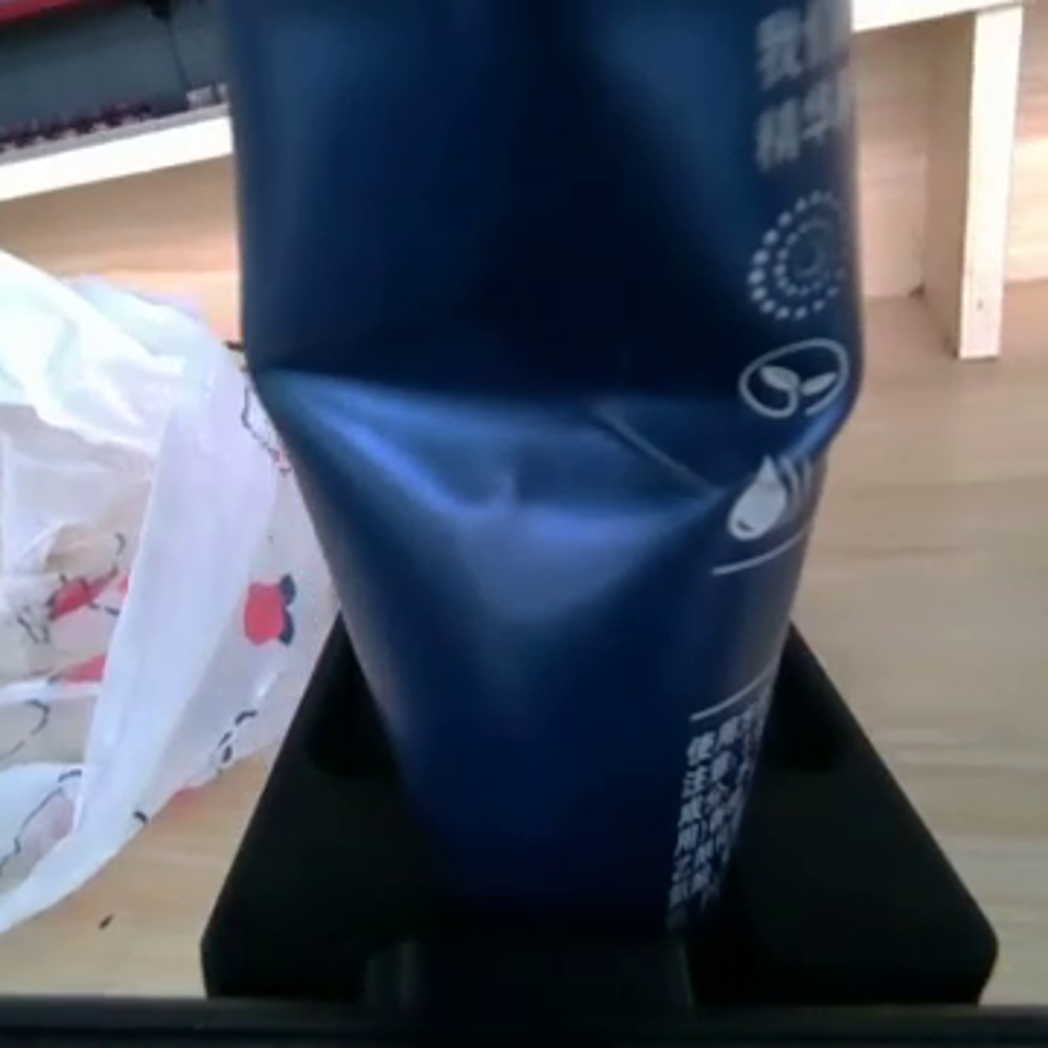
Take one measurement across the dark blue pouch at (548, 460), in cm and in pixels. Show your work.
Physical size ~ 3.0 cm
Edge pixels: (296, 470), (822, 451)
Size in the image = sqrt((822 - 296)**2 + (470 - 451)**2) = 526 px
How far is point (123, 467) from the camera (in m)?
0.393
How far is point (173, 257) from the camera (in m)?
0.643
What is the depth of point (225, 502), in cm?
31.0
